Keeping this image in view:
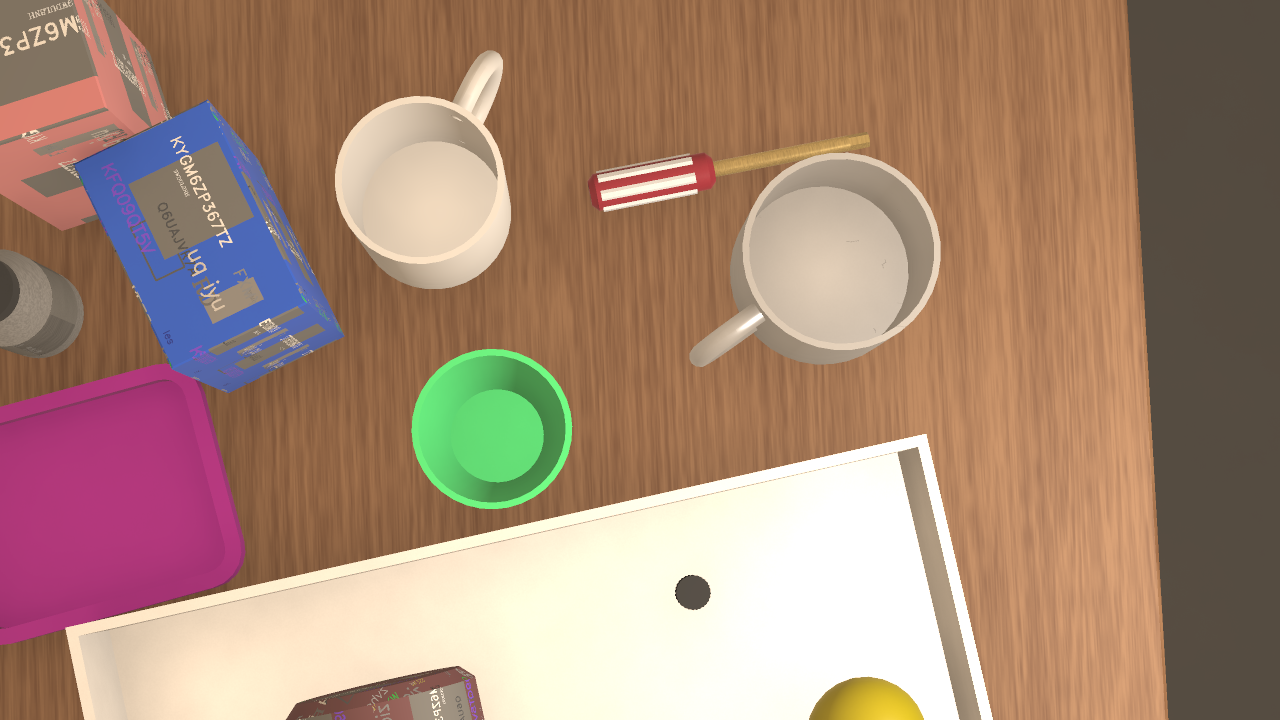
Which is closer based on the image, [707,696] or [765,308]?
[765,308]

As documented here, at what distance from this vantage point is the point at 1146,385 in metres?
1.184

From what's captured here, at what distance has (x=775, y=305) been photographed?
1.178 metres

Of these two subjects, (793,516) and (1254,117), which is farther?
(1254,117)

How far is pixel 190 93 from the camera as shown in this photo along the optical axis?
1.182m

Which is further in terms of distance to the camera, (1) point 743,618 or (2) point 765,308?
(1) point 743,618

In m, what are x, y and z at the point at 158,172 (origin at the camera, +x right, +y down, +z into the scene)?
(-0.202, -0.079, 1.013)

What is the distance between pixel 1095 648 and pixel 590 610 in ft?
0.809

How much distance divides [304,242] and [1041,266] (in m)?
0.362

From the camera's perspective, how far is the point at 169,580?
3.810ft

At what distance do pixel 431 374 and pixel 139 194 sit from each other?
8.27 inches

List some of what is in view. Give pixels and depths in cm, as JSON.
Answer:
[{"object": "cap", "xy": [692, 592], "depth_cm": 115.2}, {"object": "mug", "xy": [829, 262], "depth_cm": 118.0}]

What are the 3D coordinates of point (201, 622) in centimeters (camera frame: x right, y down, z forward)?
(-21.1, 12.6, 116.0)

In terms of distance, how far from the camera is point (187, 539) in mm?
1163

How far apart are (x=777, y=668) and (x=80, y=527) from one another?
0.343 meters

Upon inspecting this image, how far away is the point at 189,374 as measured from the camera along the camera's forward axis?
1.047 m

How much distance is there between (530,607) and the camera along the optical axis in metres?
1.165

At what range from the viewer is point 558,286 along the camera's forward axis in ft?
3.871
